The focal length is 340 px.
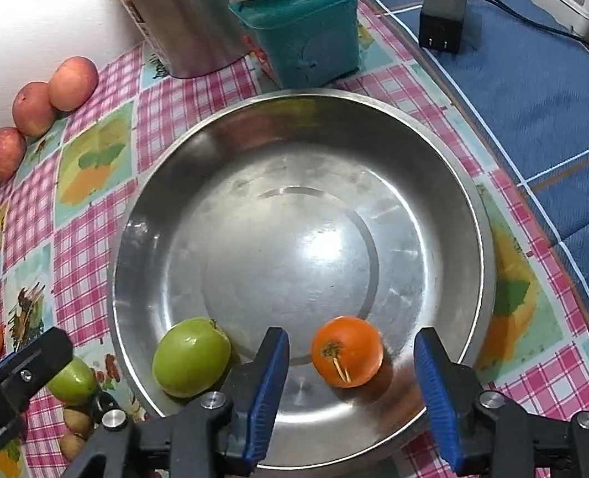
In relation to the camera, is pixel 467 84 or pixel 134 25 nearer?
pixel 467 84

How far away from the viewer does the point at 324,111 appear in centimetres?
21.5

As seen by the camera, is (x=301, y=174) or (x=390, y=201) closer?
(x=390, y=201)

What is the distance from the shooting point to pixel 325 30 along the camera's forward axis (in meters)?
0.20

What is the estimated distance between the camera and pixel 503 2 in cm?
25.8

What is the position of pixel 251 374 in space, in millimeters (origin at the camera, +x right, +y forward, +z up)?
(-13, 92, -39)

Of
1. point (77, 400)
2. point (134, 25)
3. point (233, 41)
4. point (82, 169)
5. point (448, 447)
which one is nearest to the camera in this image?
point (448, 447)

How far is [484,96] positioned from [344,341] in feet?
0.70

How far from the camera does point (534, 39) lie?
23.0 centimetres

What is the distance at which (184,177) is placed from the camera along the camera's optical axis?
0.24 metres

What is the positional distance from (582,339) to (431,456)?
0.12 metres

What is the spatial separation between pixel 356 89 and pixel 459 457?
0.845ft

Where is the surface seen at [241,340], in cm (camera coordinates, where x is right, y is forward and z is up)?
(-3.4, 20.2, -6.2)

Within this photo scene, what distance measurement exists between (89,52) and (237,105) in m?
0.33

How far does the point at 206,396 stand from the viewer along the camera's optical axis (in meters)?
0.08

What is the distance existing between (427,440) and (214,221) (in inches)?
7.71

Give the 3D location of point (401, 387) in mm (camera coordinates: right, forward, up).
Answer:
(55, 161, -79)

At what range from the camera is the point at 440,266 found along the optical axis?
178 mm

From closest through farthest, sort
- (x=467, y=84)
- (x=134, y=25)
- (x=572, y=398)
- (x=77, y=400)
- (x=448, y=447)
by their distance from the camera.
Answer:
(x=448, y=447), (x=572, y=398), (x=77, y=400), (x=467, y=84), (x=134, y=25)

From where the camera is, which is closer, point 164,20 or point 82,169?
point 164,20

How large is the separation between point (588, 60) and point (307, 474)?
419 millimetres

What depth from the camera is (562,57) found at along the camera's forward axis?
0.21 meters

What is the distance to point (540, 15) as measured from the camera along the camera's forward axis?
0.792 ft
